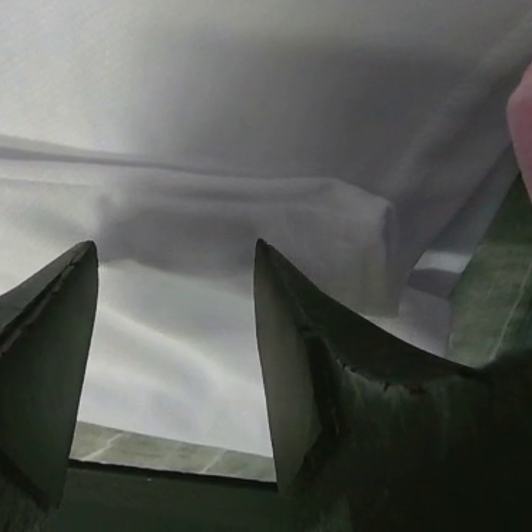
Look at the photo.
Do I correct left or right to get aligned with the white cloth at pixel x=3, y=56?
Left

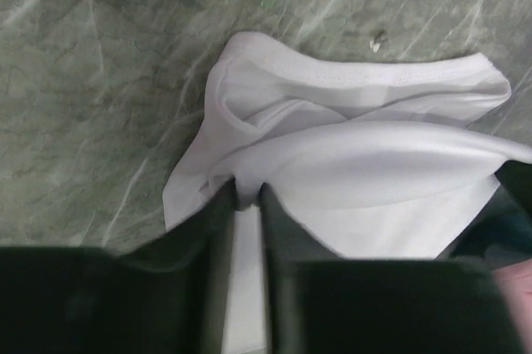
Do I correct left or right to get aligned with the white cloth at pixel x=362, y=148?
Right

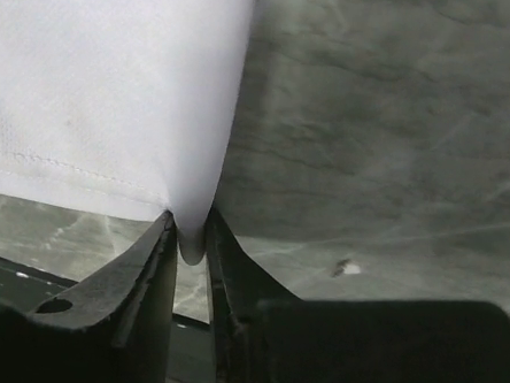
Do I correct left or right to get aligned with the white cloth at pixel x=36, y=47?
Left

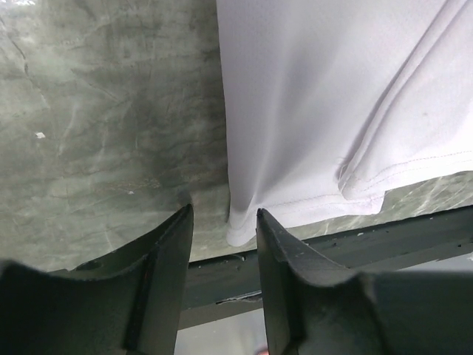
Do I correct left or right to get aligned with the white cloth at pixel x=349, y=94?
Right

